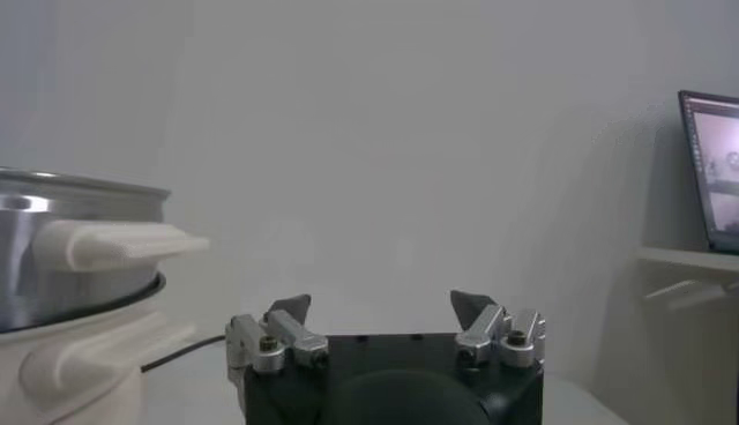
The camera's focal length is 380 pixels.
Tell me the distance between the camera and the spot at (25, 77).
(A) 54 cm
(B) 33 cm
A
What is the distance between the camera and the spot at (298, 282)?
(A) 83 cm
(B) 120 cm
(C) 39 cm
(D) 57 cm
D
How much is the distance from the spot at (592, 177) to the spot at (25, 77)?
(A) 204 cm
(B) 133 cm
(C) 86 cm
C
what is distance of the spot at (607, 17) to the camera
(A) 61 cm
(B) 129 cm
(C) 29 cm
A
